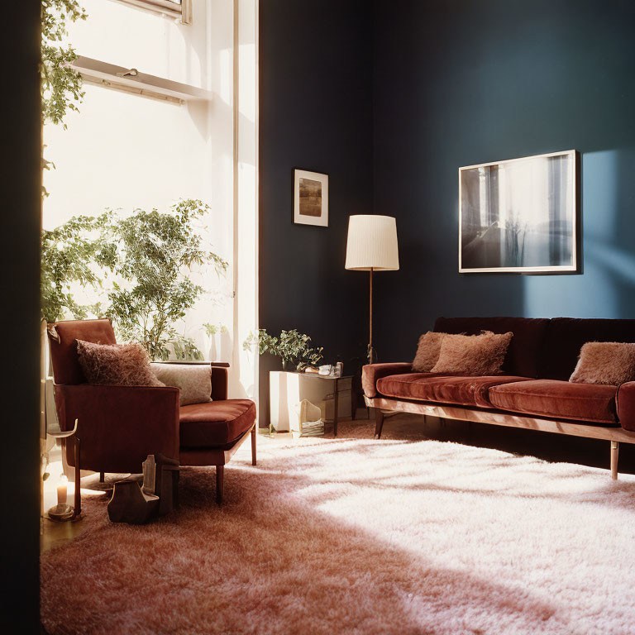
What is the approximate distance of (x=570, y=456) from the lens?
12.7ft

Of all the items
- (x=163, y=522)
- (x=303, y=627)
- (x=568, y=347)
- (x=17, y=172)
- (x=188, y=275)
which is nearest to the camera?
(x=17, y=172)

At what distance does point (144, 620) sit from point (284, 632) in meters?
0.41

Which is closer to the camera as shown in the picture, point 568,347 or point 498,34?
point 568,347

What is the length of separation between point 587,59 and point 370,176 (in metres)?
2.01

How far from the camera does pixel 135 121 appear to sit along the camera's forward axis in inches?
180

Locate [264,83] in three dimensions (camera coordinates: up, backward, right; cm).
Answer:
(182, -478, -41)

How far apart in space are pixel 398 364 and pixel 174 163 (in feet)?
7.59

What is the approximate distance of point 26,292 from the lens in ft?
4.49

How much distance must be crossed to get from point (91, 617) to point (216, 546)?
61 centimetres

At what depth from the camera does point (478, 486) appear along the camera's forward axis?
3.12 metres

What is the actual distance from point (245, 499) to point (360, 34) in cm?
435

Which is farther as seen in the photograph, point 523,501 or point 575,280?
point 575,280

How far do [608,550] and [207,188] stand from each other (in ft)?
12.4

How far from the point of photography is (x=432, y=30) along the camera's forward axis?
5203mm

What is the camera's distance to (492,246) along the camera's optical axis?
4793 mm

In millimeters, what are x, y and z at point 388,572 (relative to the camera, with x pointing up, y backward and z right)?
(-870, -2096, 241)

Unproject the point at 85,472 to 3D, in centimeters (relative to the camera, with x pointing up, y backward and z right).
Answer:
(-84, -331, -125)

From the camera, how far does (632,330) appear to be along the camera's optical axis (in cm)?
377

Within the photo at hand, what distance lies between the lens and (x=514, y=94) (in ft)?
15.4

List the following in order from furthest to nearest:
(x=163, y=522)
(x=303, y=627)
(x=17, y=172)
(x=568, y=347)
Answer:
(x=568, y=347) → (x=163, y=522) → (x=303, y=627) → (x=17, y=172)

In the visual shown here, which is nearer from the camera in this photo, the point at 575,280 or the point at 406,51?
the point at 575,280

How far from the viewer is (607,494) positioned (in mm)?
2980
